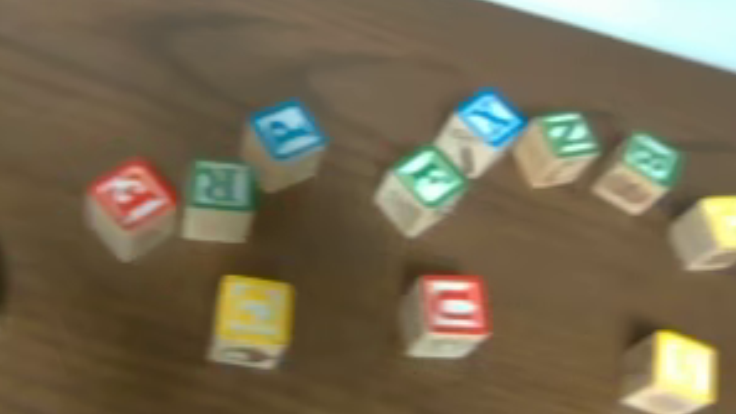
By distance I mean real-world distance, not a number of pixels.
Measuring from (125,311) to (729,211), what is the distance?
12.81 inches

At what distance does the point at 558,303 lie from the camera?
0.430 metres

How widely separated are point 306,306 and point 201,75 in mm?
144

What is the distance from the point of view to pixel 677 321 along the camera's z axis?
1.468 feet

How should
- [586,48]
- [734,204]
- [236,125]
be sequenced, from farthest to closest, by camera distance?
[586,48] → [734,204] → [236,125]

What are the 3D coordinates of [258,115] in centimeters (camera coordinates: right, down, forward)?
(-5.4, -4.5, 39.8)

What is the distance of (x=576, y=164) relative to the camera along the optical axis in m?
0.454

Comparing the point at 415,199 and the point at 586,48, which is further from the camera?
the point at 586,48

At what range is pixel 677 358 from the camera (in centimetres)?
39.7

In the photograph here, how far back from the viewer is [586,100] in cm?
51.5

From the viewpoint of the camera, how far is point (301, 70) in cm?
46.1

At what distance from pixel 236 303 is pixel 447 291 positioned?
0.100m

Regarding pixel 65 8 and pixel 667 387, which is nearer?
pixel 667 387

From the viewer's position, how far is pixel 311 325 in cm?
38.3

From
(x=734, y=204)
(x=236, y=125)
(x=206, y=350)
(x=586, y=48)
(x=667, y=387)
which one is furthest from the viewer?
(x=586, y=48)

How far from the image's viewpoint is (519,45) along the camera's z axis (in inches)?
20.58

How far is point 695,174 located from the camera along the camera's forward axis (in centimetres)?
50.9

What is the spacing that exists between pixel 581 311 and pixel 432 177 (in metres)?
0.109

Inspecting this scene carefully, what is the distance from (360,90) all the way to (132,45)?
0.129m

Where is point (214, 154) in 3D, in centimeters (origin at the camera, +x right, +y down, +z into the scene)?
(-8.0, -2.7, 41.6)

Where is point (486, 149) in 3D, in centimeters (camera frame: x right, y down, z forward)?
(6.2, -2.9, 43.5)

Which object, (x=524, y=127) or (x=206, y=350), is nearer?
(x=206, y=350)

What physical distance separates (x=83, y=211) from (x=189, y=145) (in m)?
0.067
